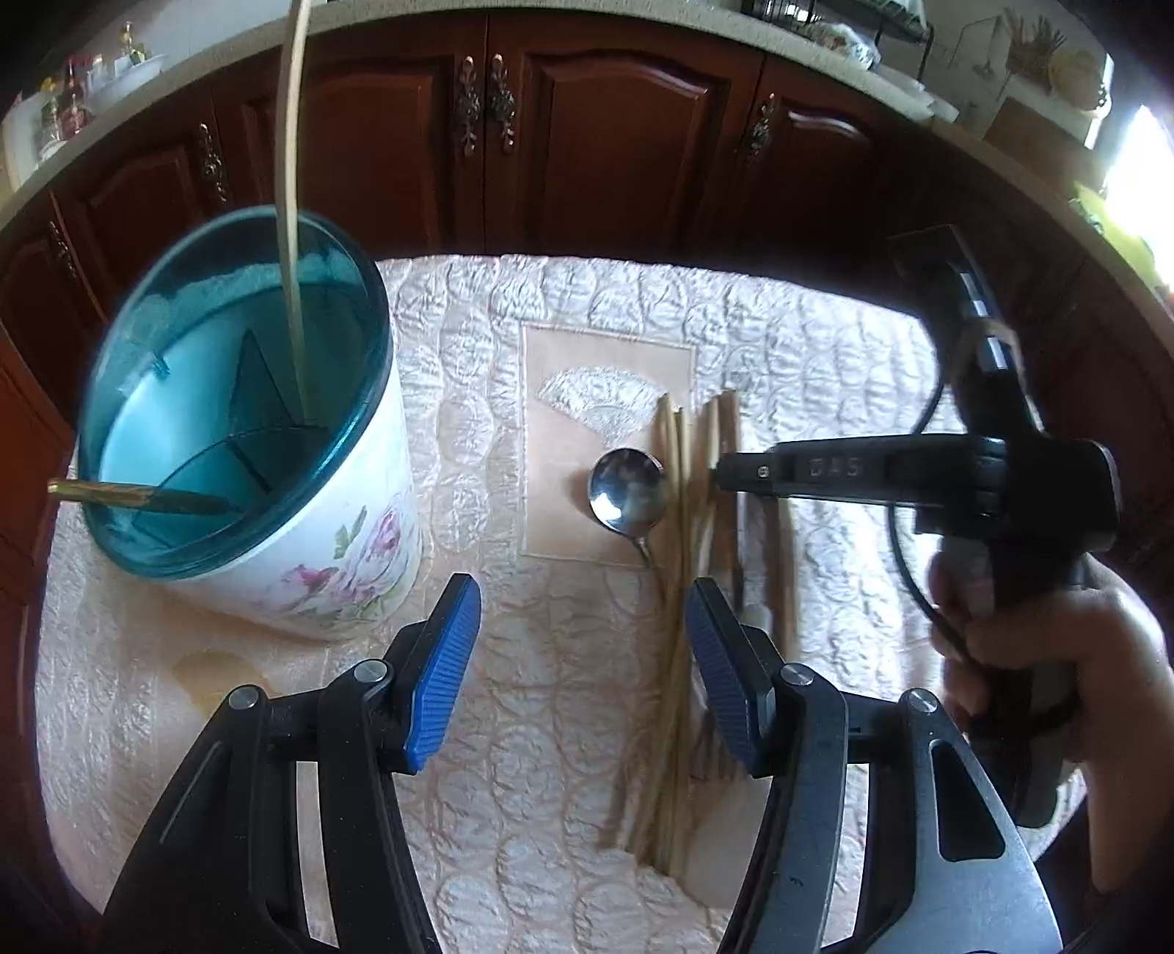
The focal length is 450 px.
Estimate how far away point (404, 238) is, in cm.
60.2
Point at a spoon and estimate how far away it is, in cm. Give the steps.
Location: (625, 488)
Edge pixels: (589, 500), (664, 514)
Span in pixels = √((664 − 589)² + (514 − 500)²) = 76 px
Actual span ≈ 3.8 cm
Distance = focal length × actual span ÷ span in pixels = 450 × 3.8 ÷ 76 = 22.5 cm
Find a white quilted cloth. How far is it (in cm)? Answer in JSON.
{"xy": [511, 816], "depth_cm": 14.2}
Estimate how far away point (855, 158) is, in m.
0.550
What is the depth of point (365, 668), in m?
0.076
